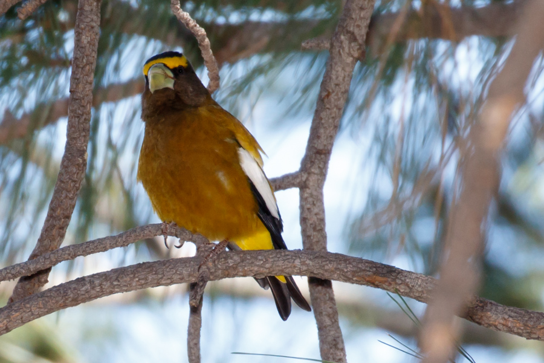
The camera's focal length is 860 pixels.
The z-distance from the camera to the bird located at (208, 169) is 0.47 meters.
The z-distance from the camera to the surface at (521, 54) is 0.23 meters.
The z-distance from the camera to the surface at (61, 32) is 0.44 meters.
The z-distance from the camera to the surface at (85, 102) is 0.40 meters.
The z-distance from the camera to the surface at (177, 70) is 0.50 meters.
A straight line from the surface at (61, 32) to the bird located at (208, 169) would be 0.11 meters long.
